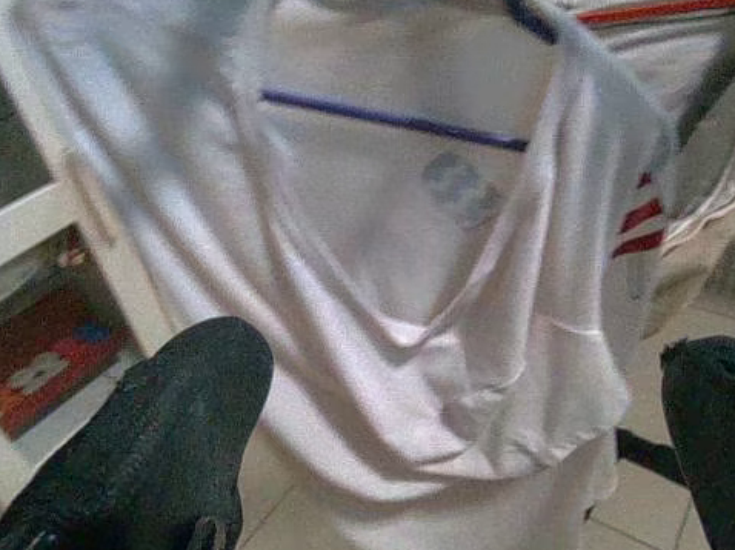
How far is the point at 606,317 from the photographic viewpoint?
1.259 ft

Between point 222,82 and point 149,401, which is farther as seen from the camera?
point 222,82

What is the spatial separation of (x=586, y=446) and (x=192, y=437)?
417mm

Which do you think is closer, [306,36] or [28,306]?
[306,36]

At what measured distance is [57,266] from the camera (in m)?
0.939

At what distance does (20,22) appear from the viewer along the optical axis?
35.5cm

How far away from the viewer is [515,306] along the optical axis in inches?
14.51

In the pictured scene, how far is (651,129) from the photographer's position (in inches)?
12.40

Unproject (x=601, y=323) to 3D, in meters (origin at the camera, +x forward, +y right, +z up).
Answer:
(0.381, 0.147, -0.031)

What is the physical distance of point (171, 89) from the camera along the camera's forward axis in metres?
0.360

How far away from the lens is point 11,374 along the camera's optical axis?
3.374 feet

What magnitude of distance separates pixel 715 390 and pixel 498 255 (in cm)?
28.2

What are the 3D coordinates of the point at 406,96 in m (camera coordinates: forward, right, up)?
(0.338, 0.021, 0.096)

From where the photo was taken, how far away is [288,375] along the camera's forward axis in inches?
18.30

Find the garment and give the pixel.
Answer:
(420, 243)

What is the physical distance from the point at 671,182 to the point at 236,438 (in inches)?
12.49

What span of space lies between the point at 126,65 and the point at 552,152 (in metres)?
0.239

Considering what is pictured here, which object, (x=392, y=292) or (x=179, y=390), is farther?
(x=392, y=292)
